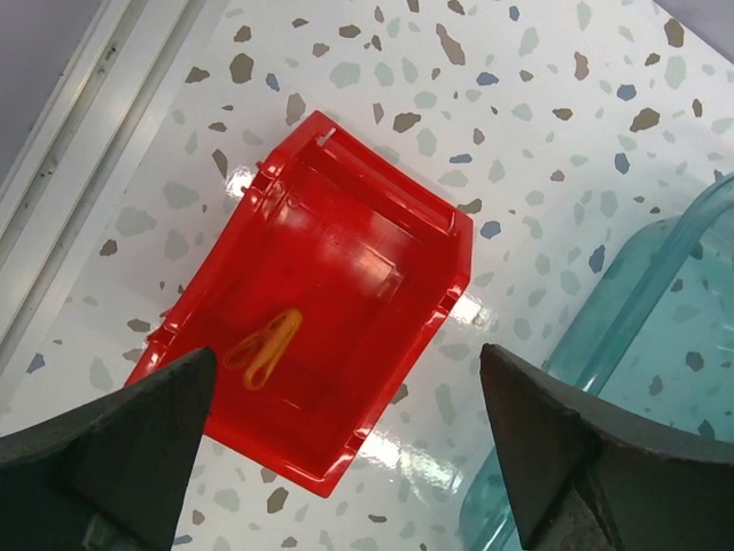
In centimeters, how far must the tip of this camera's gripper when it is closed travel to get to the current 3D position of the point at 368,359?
13.6

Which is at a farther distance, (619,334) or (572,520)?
(619,334)

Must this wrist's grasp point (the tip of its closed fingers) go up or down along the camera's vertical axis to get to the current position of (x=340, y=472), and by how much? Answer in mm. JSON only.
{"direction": "down", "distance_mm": 77}

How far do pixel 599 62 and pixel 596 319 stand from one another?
186 mm

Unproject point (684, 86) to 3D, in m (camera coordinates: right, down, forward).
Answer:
(0.234, -0.145, 0.334)

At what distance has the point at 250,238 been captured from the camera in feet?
0.779

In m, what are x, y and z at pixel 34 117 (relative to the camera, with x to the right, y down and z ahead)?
(-0.220, -0.105, 0.287)

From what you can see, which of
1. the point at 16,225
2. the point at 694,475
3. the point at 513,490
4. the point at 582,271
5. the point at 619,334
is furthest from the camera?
the point at 582,271

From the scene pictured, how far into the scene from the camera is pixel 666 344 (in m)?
0.352

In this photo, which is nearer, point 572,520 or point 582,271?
point 572,520

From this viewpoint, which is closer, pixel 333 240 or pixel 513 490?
pixel 513 490

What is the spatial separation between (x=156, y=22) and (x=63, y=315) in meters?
0.195

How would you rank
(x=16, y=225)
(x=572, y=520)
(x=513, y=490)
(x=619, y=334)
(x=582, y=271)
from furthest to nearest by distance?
(x=582, y=271), (x=16, y=225), (x=619, y=334), (x=513, y=490), (x=572, y=520)

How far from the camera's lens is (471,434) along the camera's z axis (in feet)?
1.091

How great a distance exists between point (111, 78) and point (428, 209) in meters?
0.217

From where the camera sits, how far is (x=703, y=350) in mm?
358

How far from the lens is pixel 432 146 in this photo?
0.308 metres

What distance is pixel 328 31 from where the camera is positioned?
290 millimetres

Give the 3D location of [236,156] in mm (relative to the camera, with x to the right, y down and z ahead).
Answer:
(-89, -79, 288)

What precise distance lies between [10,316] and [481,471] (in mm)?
338

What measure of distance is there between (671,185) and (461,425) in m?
0.243

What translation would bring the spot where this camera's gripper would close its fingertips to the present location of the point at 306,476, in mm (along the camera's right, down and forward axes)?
(-27, 79, 84)

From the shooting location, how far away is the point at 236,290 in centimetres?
29.3

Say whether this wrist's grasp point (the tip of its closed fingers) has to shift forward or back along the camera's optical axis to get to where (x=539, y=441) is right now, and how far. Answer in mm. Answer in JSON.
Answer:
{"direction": "back", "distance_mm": 47}

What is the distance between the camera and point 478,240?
31.9 cm

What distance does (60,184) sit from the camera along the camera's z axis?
0.279 meters

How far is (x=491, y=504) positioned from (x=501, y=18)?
35.5 cm
